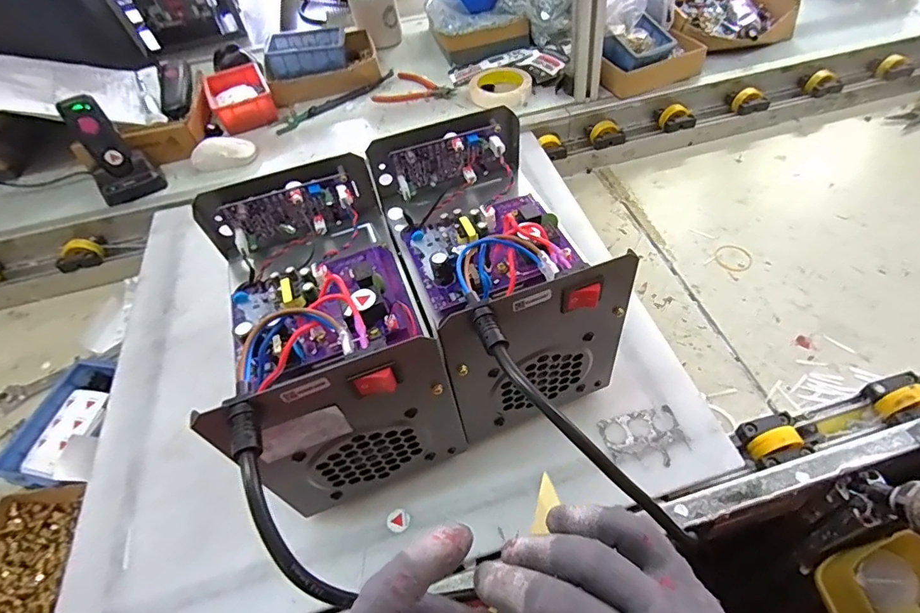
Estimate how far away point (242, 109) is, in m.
0.85
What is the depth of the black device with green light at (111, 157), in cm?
71.4
